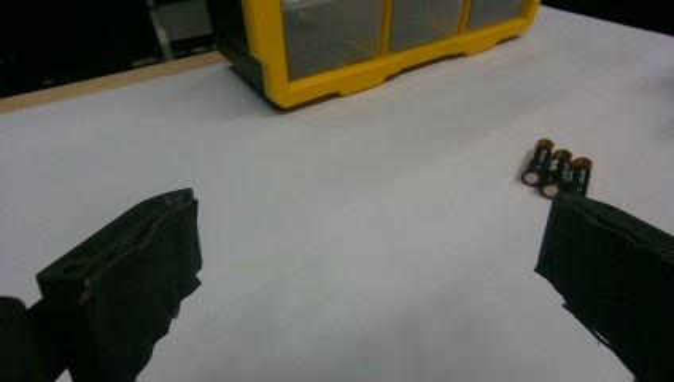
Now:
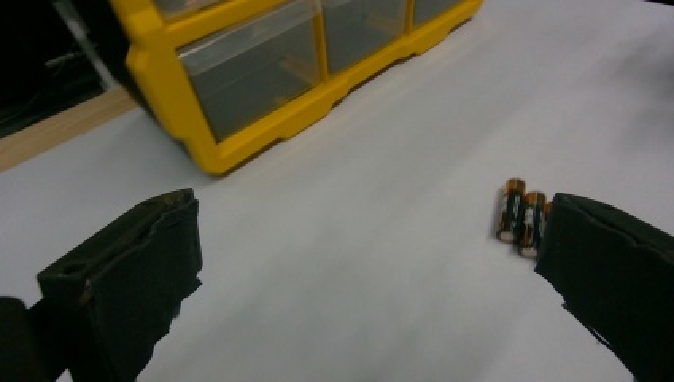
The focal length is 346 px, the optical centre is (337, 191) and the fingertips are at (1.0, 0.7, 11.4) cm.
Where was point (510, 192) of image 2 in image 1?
[538, 147]
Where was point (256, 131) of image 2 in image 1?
[320, 79]
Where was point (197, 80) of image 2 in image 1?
[286, 17]
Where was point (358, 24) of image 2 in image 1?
[417, 25]
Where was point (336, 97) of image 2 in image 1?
[390, 72]
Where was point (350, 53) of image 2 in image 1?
[408, 42]
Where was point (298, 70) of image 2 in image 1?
[360, 46]
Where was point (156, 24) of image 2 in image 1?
out of view
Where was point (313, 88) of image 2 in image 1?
[372, 59]
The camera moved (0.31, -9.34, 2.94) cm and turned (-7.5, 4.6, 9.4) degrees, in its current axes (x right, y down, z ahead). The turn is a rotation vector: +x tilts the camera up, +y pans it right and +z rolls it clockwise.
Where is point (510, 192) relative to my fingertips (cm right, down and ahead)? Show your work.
Match in image 1: (538, 147)
Lens distortion: small
With the camera's turn undone = (538, 147) rotated by (7.5, -4.6, -9.4) degrees = (495, 73)
Disparity in y = 73 - 192 = -119 px
Pixels from centre = 73 - 191 = -118 px
Depth = (focal length * move down - pixels from centre * move ahead) / disparity = (346 * (-9.34) - (-118) * 2.94) / (-119) = (-3231.64 - (-346.92)) / (-119) = -2884.72 / (-119) = 24.2 cm
Right of the camera = (x - centre x) * depth / focal length = (510 - 337) * 24.2 / 346 = 12.1 cm
Down from the camera = (y - centre y) * depth / focal length = (192 - 191) * 24.2 / 346 = 0.1 cm
Offset = (right, down, depth) - fingertips = (12.1, 0.1, 24.2) - (1.0, 0.7, 11.4) = (11.1, -0.6, 12.8) cm
Between the fingers? no
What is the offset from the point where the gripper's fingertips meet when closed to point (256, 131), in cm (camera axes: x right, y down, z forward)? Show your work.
Match in image 1: (320, 79)
Lens distortion: small
With the camera's turn undone = (320, 79) rotated by (7.5, -4.6, -9.4) degrees = (267, 32)
Disparity in y = 32 - 131 = -99 px
Pixels from centre = 32 - 191 = -159 px
Depth = (focal length * move down - pixels from centre * move ahead) / disparity = (346 * (-9.34) - (-159) * 2.94) / (-99) = (-3231.64 - (-467.46)) / (-99) = -2764.18 / (-99) = 27.9 cm
Right of the camera = (x - centre x) * depth / focal length = (256 - 337) * 27.9 / 346 = -6.5 cm
Down from the camera = (y - centre y) * depth / focal length = (131 - 191) * 27.9 / 346 = -4.8 cm
Offset = (right, down, depth) - fingertips = (-6.5, -4.8, 27.9) - (1.0, 0.7, 11.4) = (-7.5, -5.5, 16.5) cm
Between the fingers? no
